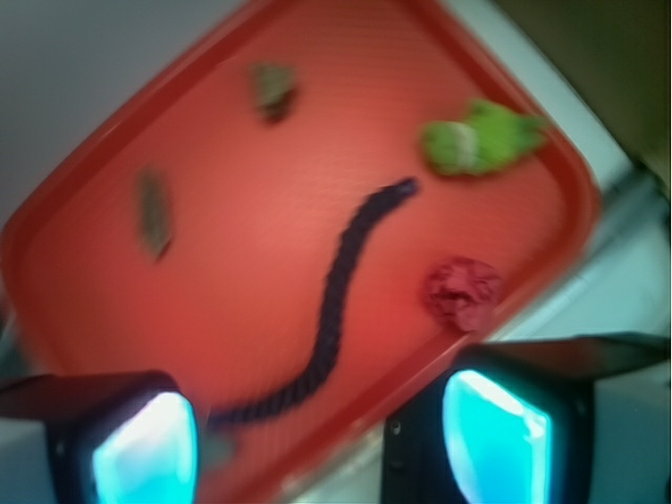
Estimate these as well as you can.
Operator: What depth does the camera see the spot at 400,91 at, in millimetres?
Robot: Looks like 246 millimetres.
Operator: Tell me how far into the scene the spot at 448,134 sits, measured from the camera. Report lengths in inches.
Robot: It's about 8.4 inches away.
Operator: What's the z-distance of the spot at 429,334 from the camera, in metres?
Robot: Close to 0.234 metres.
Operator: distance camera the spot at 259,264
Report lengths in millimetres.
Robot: Around 247 millimetres.
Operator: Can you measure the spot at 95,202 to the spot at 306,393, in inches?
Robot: They're about 8.4 inches apart.
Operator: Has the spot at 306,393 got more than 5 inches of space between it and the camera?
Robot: Yep
